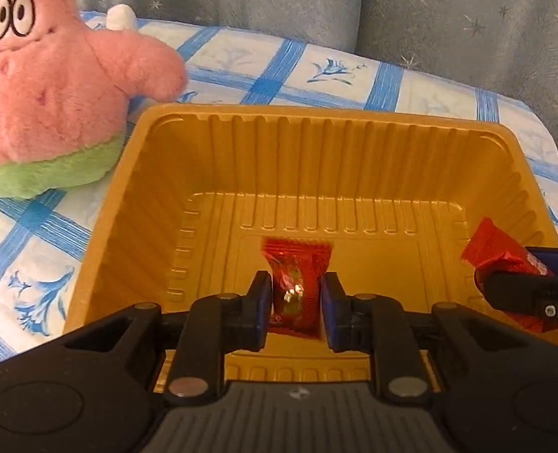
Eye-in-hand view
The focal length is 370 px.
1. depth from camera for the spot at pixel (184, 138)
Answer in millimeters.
252 millimeters
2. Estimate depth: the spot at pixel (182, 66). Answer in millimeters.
260 millimeters
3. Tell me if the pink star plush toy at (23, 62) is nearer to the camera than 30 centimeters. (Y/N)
Y
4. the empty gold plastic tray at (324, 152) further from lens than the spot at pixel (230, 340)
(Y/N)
Y
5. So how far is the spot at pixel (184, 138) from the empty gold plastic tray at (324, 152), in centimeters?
9.9 centimeters
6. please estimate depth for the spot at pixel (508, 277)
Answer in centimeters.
14.2 centimeters
